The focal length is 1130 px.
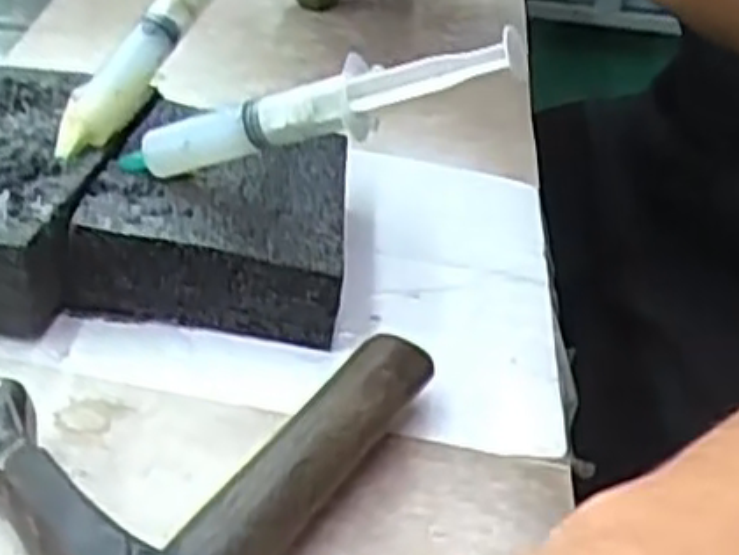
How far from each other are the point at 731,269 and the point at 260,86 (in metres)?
0.400

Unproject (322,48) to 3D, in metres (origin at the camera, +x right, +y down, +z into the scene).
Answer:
(-0.024, -0.116, 0.574)

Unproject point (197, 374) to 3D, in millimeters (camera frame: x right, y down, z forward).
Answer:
(-54, 30, 352)

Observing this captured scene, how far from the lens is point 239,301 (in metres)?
0.361

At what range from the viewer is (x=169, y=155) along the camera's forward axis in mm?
375

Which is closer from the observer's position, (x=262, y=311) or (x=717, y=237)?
(x=262, y=311)

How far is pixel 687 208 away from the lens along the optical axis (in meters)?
0.777

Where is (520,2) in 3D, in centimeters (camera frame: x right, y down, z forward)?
(9.1, -16.5, 67.9)

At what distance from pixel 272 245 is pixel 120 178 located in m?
0.065

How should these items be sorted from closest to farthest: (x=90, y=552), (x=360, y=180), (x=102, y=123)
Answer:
(x=90, y=552) → (x=102, y=123) → (x=360, y=180)

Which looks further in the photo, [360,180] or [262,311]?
[360,180]

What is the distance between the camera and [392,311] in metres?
0.391

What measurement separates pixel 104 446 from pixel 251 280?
7.0 cm

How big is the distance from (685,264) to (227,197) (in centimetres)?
47.5

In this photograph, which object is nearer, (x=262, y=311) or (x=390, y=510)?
(x=390, y=510)

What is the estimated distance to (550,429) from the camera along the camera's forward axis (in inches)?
13.73

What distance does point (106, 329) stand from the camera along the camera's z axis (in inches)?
14.40

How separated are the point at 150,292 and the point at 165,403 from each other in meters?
0.042

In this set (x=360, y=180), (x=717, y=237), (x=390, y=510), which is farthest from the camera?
(x=717, y=237)

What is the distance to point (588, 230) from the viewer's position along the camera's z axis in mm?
821

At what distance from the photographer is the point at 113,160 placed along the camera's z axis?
39.0 centimetres

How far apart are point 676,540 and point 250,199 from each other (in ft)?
0.726

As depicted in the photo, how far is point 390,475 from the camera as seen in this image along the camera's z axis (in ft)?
1.057
